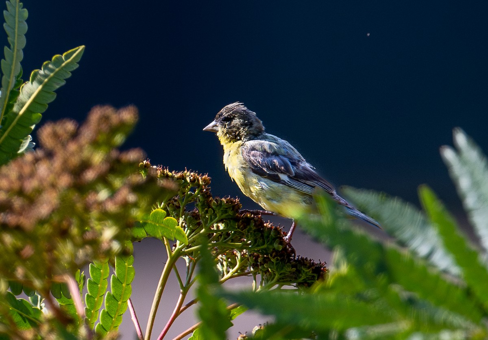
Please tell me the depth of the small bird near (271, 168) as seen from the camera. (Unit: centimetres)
Roughly 39.6cm
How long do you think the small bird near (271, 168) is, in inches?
Roughly 3.9in
